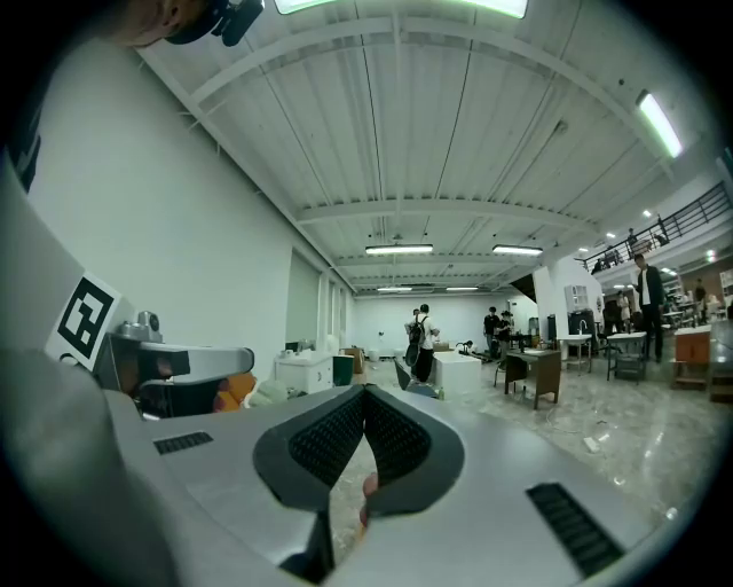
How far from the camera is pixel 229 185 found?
126.0 centimetres

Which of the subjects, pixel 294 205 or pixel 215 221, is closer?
pixel 215 221

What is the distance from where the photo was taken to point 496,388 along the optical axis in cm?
251.8

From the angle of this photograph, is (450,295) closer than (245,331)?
No

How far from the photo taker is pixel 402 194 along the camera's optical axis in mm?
1949

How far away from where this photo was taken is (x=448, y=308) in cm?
492.2

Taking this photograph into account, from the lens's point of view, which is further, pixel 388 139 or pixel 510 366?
pixel 510 366

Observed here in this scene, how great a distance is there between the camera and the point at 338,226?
2.782 meters

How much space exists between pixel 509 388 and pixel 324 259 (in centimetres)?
464.2

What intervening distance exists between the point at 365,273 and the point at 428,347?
2641 mm

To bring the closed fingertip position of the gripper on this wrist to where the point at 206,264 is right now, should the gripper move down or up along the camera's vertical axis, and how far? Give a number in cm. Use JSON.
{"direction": "up", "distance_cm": 34.4}

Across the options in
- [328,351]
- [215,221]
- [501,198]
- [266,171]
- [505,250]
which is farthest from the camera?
[328,351]

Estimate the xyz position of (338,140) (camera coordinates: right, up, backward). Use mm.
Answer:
(-268, 1500, -1289)

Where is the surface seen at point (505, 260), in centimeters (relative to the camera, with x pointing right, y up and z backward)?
(345.7, 94.9, -358.2)

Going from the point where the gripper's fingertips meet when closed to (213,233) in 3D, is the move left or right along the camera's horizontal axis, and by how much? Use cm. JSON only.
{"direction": "left", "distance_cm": 133.9}

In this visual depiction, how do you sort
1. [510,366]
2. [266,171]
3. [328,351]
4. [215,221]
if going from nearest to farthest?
[215,221], [266,171], [510,366], [328,351]

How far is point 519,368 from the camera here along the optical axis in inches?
85.54

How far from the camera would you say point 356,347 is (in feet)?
15.184

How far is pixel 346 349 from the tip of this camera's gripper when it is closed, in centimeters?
467.0

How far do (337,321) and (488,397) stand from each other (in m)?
3.821

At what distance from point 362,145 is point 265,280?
183.5 cm

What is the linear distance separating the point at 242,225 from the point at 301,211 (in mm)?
980

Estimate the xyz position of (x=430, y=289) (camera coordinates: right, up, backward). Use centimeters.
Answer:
(185.8, 27.5, -490.1)

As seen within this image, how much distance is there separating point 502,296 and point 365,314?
4370mm

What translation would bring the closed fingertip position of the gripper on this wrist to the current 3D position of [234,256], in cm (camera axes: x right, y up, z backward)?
(-130.0, 47.4, -133.2)

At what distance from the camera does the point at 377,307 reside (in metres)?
5.127

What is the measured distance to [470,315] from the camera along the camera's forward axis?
477.6 cm
